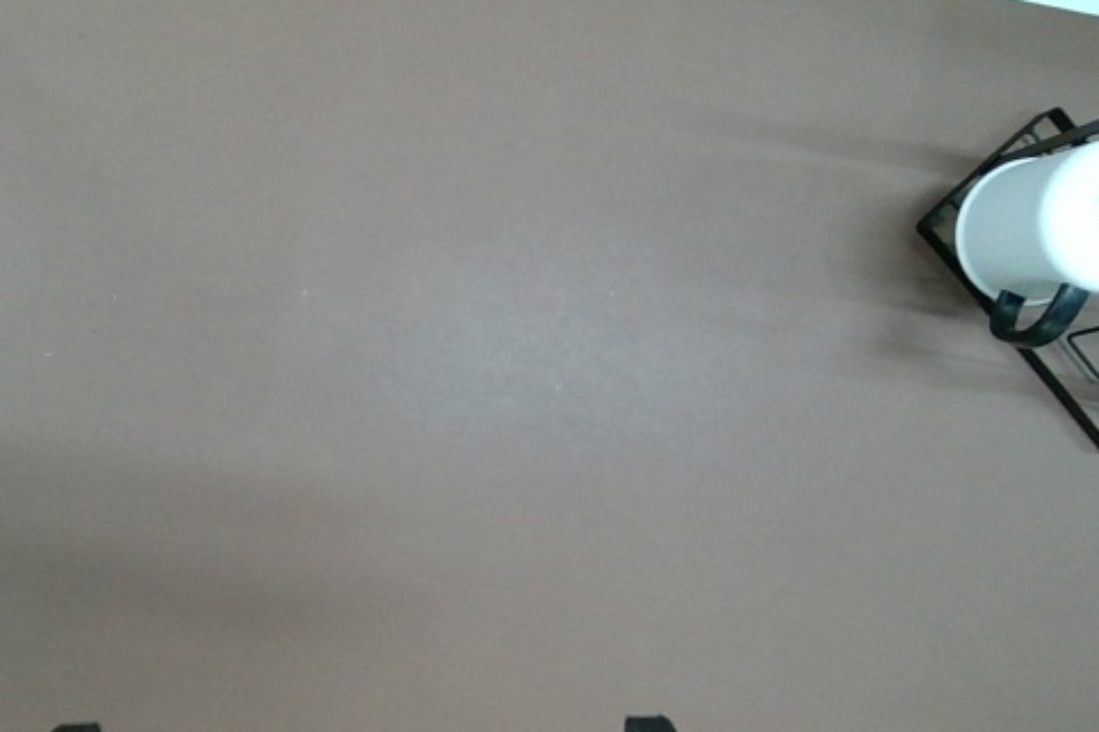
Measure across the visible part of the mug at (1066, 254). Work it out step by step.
Real size ≈ 9.4 cm
Edge pixels: (1043, 156), (1080, 309)
Size in pixels = sqrt((1080 - 1043)^2 + (309 - 156)^2) = 157 px
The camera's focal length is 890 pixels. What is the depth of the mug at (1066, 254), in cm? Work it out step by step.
Depth = focal length * real size / size in pixels = 890 * 9.4 / 157 = 53.3 cm
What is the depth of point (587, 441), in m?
0.638
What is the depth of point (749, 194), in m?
0.637
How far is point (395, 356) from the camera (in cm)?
63.4
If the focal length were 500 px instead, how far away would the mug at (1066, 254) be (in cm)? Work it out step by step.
Depth = focal length * real size / size in pixels = 500 * 9.4 / 157 = 29.9 cm
